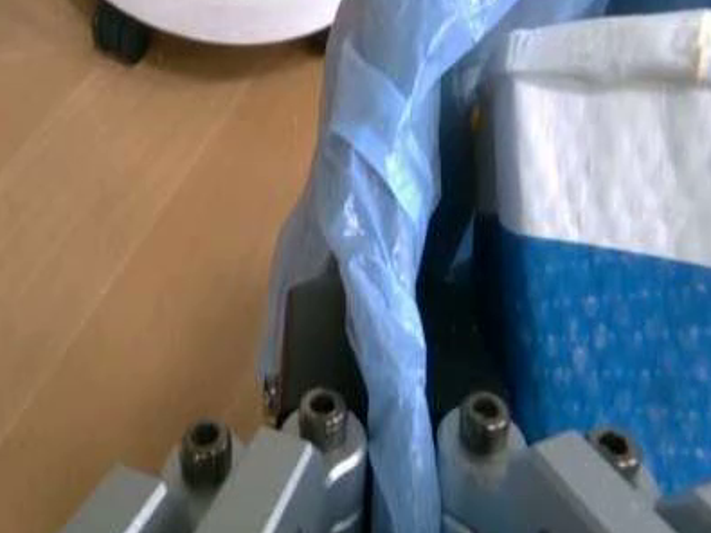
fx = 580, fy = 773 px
(1) From the camera, how far is pixel 4,231? No need to be exact. Spell it out.
Solution: fifty-two centimetres
(2) Measure how far pixel 155,371 and pixel 40,366 are from each other. No need to be exact. Spell it out.
Solution: nine centimetres
(3) Compute the depth of pixel 78,180 in camera coordinates. No need to be exact. Spell it out.
Solution: fifty-six centimetres
